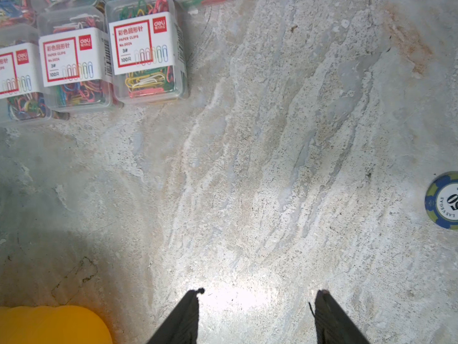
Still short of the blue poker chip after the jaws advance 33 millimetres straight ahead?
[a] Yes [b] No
a

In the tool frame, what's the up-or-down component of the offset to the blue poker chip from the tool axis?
3 millimetres up

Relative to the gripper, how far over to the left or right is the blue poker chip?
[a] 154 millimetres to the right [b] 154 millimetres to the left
a

